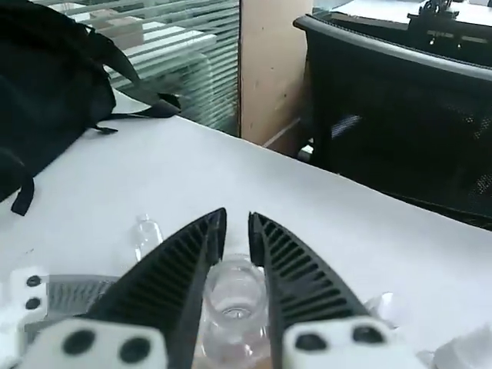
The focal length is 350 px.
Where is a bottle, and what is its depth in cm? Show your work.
Position in the image: (147, 236)
Edges: (134, 238), (161, 235)
Size in pixels = √((161 - 134)² + (238 - 235)²) = 27 px
Real size ≈ 3.5 cm
Depth = focal length × real size / size in pixels = 350 × 3.5 / 27 = 45.4 cm
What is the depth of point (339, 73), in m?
0.59
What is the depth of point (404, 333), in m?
0.35
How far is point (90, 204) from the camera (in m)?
0.50
